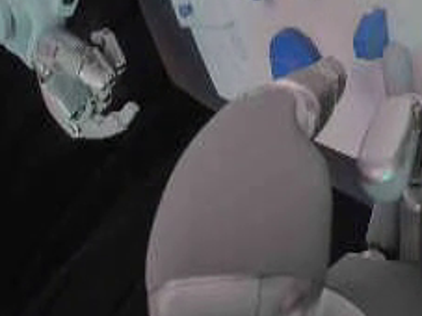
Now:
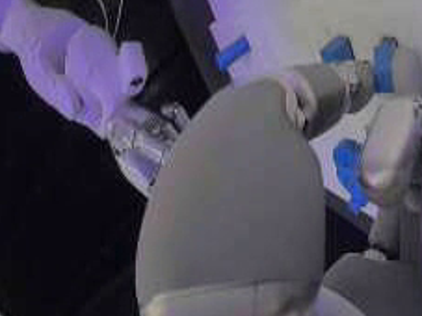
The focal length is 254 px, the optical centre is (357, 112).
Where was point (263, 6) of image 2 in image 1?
out of view
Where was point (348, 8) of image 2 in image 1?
out of view
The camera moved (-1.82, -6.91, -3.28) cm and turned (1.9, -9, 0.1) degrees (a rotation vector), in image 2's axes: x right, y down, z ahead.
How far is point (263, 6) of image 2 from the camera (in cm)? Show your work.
In image 1: out of view, so can't triangulate
Depth by eye ≈ 21.6 cm
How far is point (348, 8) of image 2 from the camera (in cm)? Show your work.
In image 1: out of view, so can't triangulate
Depth by eye ≈ 15.4 cm
